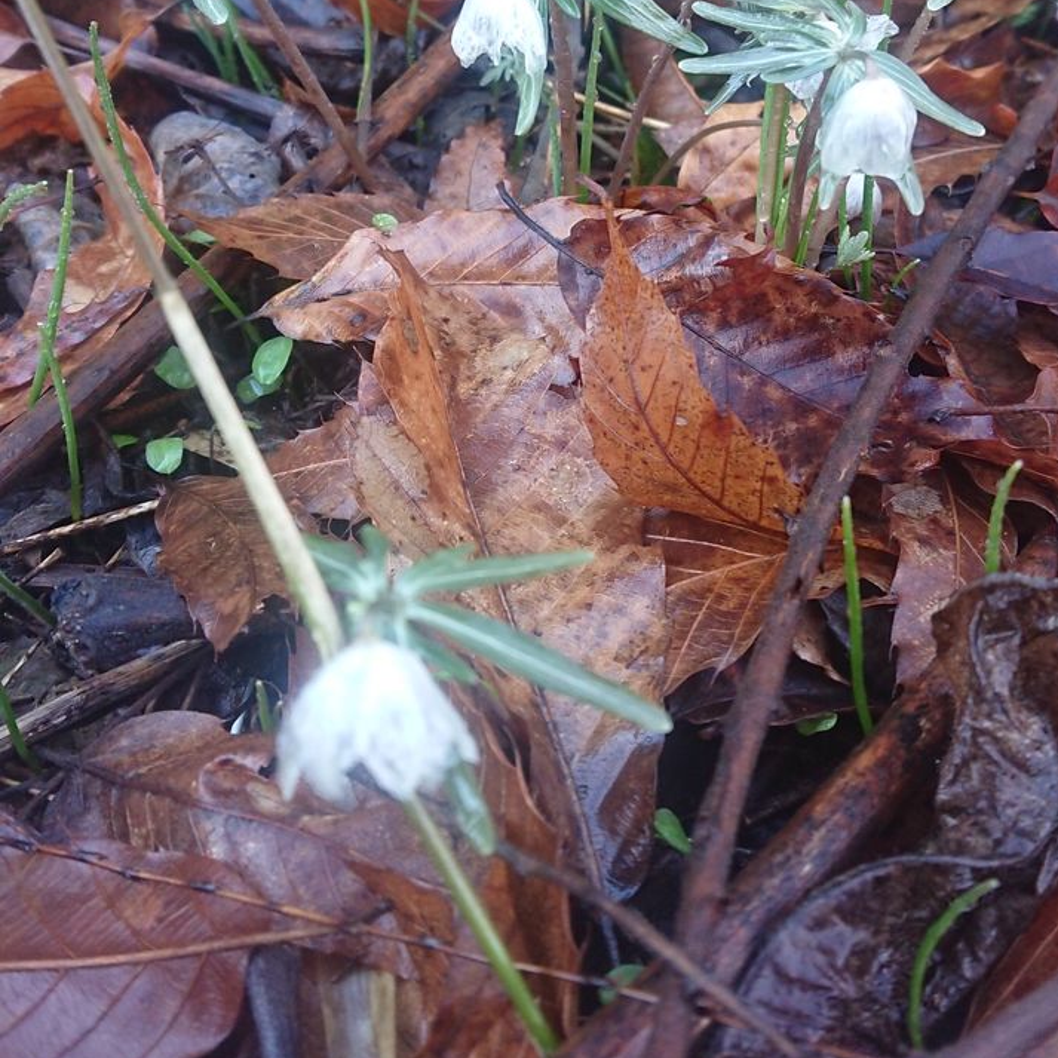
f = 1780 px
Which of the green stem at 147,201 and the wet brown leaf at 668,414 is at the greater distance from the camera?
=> the green stem
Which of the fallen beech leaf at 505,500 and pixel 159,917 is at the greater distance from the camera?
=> the fallen beech leaf at 505,500
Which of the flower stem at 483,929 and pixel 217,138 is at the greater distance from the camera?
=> pixel 217,138
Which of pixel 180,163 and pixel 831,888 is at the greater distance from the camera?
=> pixel 180,163
